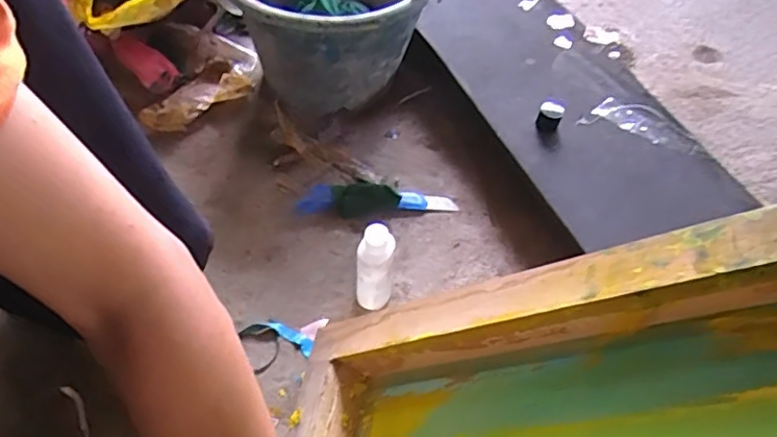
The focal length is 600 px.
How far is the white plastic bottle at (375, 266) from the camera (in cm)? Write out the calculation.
Edges: (378, 222), (370, 311)
Actual span ~ 8.0 cm
Span in the image = sqrt((378 - 370)**2 + (311 - 222)**2) = 89 px
Depth = focal length * actual span / span in the image = 600 * 8.0 / 89 = 53.9 cm
